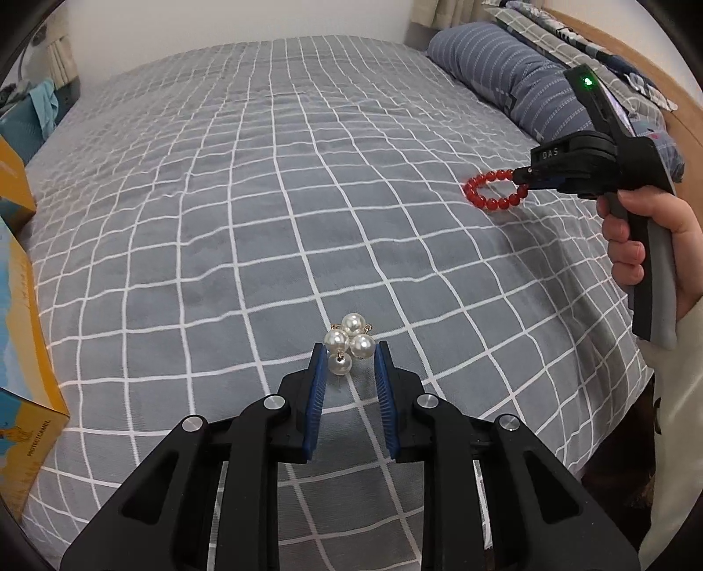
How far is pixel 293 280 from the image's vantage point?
0.601 feet

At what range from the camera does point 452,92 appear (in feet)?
2.001

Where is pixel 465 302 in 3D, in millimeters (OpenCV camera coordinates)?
(88, 10, 191)

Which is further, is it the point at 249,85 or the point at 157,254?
the point at 249,85

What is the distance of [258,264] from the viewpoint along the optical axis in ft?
0.610

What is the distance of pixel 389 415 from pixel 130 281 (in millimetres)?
208

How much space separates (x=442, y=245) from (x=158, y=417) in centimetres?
24.7

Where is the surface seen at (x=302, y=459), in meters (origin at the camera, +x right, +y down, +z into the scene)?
(-0.013, 0.049, 0.066)

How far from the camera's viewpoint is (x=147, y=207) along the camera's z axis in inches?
8.03

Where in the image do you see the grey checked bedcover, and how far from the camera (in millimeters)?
(264,220), 206 millimeters

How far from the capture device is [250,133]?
0.304 meters

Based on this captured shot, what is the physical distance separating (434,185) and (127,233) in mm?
315

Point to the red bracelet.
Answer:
(490, 193)

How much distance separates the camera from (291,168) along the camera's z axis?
0.254 meters

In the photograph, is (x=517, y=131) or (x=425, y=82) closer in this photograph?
(x=517, y=131)

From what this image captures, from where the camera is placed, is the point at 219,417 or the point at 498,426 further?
the point at 219,417

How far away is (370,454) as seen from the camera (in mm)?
128

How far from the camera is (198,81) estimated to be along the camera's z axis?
0.489 m

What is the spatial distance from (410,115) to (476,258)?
0.352 m
